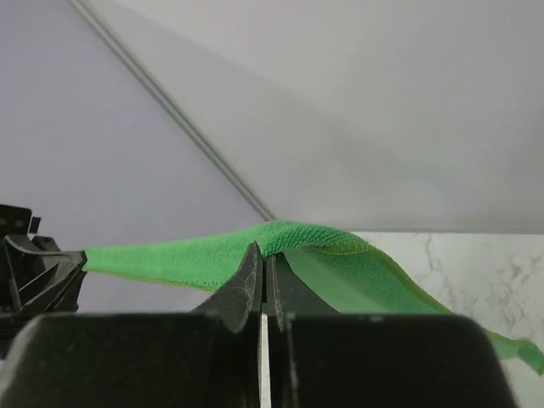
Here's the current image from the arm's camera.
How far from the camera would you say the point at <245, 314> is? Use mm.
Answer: 74
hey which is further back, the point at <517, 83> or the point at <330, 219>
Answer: point at <330, 219>
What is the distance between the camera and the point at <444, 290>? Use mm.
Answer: 651
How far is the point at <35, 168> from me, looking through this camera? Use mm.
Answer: 715
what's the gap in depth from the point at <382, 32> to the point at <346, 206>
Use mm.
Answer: 382
